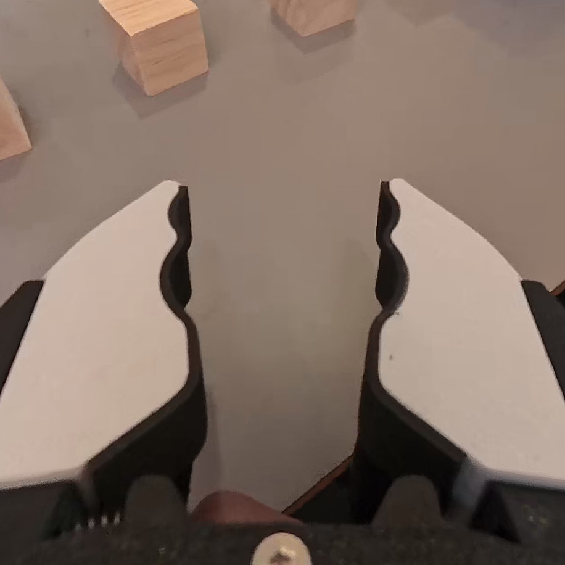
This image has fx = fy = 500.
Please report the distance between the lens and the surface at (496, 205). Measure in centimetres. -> Maybe 22.1 cm.
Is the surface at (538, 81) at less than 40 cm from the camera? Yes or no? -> Yes
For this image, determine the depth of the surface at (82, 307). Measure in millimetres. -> 87 mm or so.
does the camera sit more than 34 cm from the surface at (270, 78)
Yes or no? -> No
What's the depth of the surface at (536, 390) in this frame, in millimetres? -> Looks like 73 mm.
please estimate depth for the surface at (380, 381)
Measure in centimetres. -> 7.5 cm from the camera.
